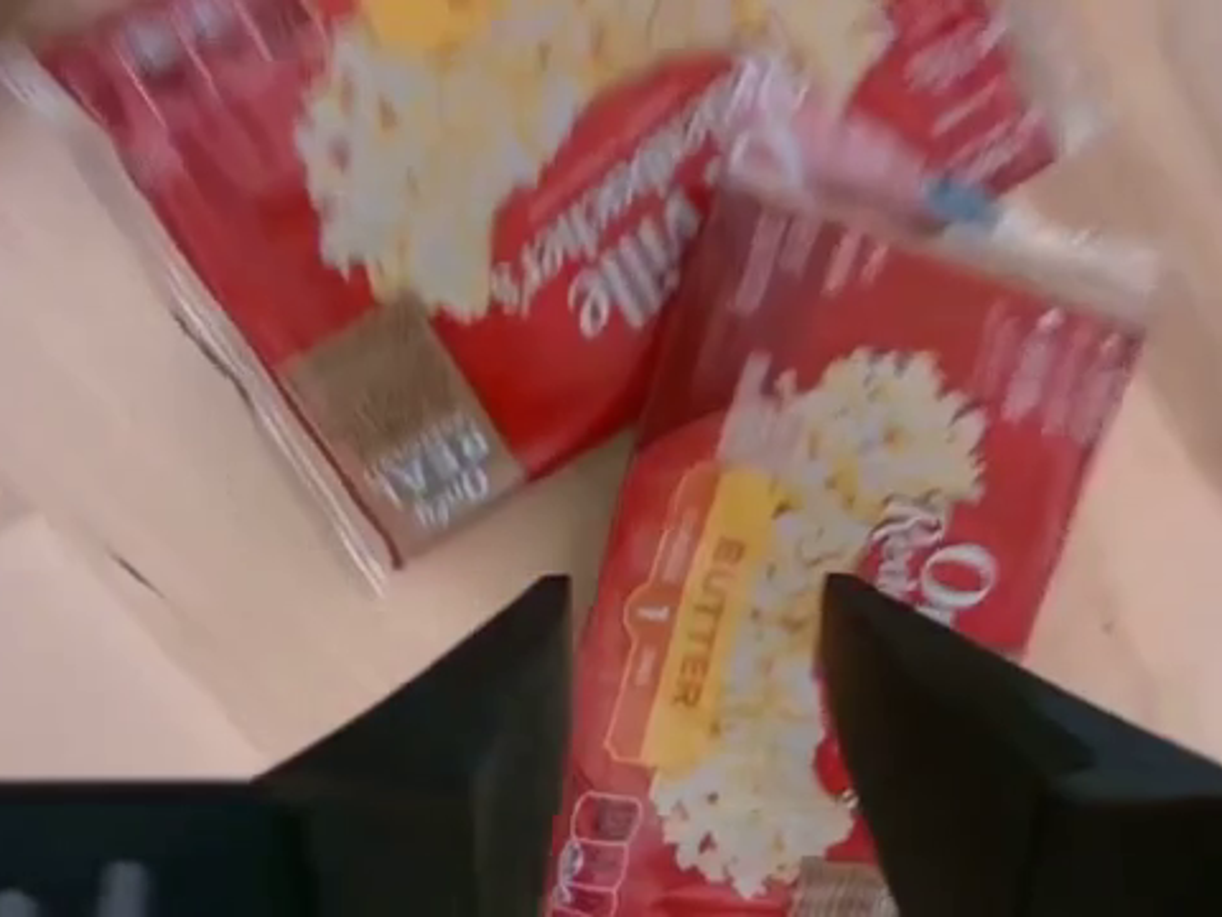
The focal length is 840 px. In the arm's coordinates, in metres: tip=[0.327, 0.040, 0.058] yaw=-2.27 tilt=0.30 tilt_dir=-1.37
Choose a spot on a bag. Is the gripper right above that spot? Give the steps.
Bag: at (800, 523)
Spot straight below the gripper: (640, 530)
Gap right in the picture: about 0.031 m
Gap up in the picture: about 0.000 m
Picture right, in the arm's axes = (cos(yaw), sin(yaw)) = (cos(-2.27), sin(-2.27)) = (-0.644, -0.765)
Picture up, in the arm's axes = (-sin(yaw), cos(yaw)) = (0.765, -0.644)
Move = gap right * picture right + gap up * picture up = 0.031 * (-0.644, -0.765) + 0.000 * (0.765, -0.644) = (-0.020, -0.024) m
New position = tip + move = (0.327, 0.040) + (-0.020, -0.024) = (0.307, 0.016) m
Length of the move = sqrt((-0.020)^2 + (-0.024)^2) = 0.031 m
Lined up (within 0.02 m)? 0.031 >= 0.02, so no
